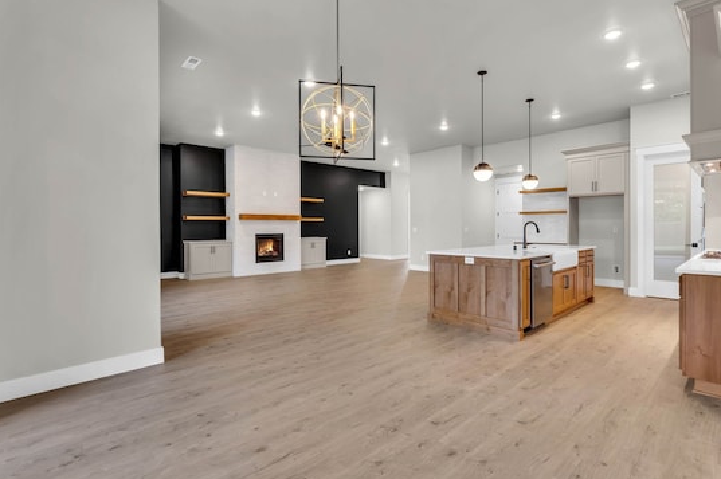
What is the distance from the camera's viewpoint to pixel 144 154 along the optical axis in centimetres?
324

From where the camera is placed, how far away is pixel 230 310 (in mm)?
5429

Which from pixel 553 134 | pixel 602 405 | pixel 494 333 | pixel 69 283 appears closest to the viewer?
pixel 602 405

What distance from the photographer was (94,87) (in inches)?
118

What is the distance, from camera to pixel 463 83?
5.20 meters

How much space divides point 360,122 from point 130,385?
578 cm

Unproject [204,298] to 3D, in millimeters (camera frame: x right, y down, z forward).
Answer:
(-2616, 996, 6426)

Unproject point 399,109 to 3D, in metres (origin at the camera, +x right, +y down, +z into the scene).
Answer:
(0.69, -2.27, 6.39)

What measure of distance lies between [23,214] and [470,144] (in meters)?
8.20

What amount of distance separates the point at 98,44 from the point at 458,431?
3.85m

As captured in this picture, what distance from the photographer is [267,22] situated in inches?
146

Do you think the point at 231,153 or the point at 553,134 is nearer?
the point at 553,134

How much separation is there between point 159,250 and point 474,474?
3006 mm

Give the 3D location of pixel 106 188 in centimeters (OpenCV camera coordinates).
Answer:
(-202, -41, 306)

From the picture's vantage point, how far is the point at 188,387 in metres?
2.87

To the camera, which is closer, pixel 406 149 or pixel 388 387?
pixel 388 387

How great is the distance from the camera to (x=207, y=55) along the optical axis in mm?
4485

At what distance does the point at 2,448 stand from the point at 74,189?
173 cm

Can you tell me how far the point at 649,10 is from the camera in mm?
3301

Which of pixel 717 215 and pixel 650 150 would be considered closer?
pixel 717 215

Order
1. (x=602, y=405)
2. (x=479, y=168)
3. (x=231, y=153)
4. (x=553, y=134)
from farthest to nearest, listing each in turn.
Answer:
(x=231, y=153)
(x=553, y=134)
(x=479, y=168)
(x=602, y=405)

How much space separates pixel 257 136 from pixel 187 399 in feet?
22.0

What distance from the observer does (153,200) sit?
3286 millimetres
